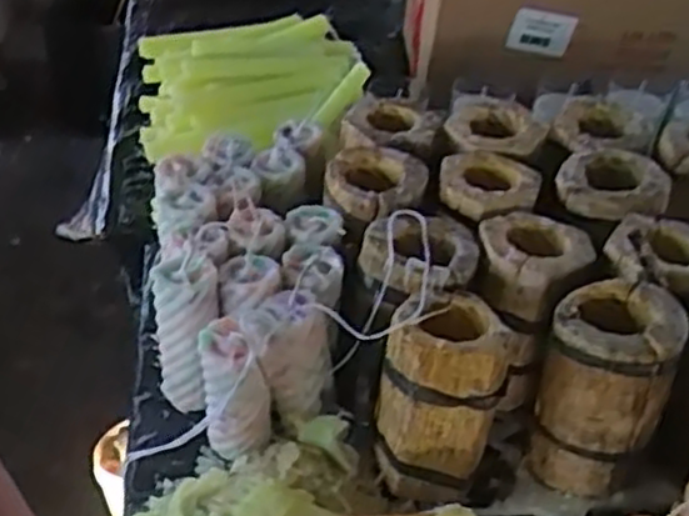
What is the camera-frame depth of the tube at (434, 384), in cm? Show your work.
Edges: (459, 291), (421, 503)
Real size across the view ≈ 17.3 cm
Size in pixels = √((459 − 421)² + (503 − 291)²) = 215 px
Focal length ≈ 880 px
Distance = focal length × real size ÷ size in pixels = 880 × 17.3 ÷ 215 = 70.8 cm
